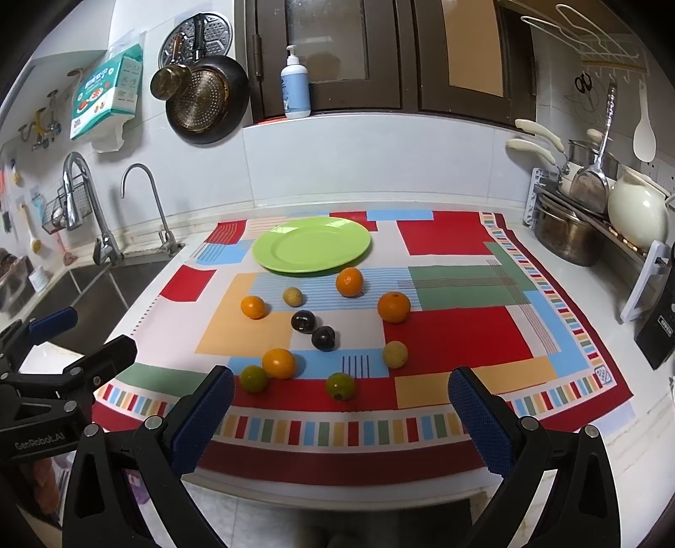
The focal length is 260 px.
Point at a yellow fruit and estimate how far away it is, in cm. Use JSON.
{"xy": [395, 353], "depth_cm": 25.5}
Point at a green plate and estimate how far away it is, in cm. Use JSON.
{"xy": [310, 244], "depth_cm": 49.1}
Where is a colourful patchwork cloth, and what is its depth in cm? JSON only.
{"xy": [488, 311], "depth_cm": 32.3}
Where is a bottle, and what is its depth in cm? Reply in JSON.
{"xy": [294, 76], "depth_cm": 41.0}
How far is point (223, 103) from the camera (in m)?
0.402
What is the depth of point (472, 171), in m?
0.522
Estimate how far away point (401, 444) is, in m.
0.196
